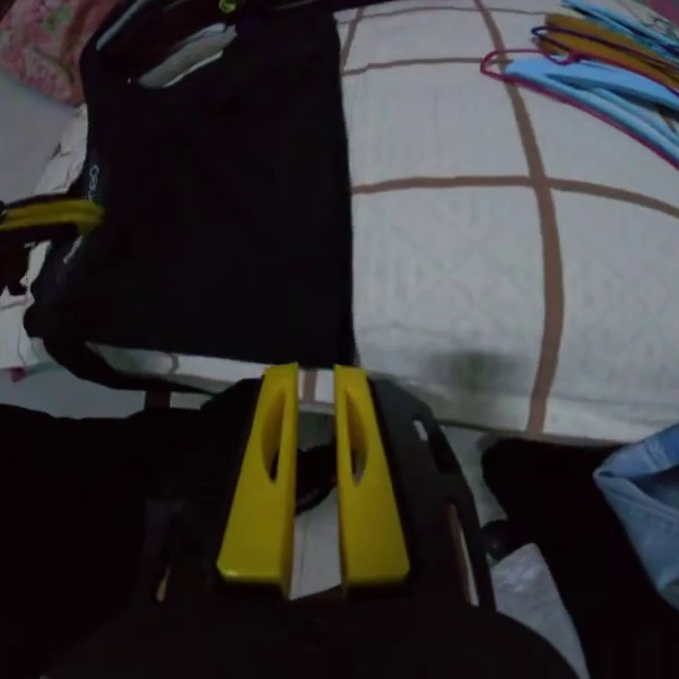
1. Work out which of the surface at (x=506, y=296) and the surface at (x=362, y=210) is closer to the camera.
surface at (x=506, y=296)
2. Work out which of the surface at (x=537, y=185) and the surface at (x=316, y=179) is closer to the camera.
surface at (x=537, y=185)
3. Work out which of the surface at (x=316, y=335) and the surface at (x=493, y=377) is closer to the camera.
surface at (x=493, y=377)
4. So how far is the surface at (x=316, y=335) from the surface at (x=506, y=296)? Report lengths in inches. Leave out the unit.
6.2
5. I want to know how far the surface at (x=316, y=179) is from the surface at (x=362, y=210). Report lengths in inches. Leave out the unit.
2.3
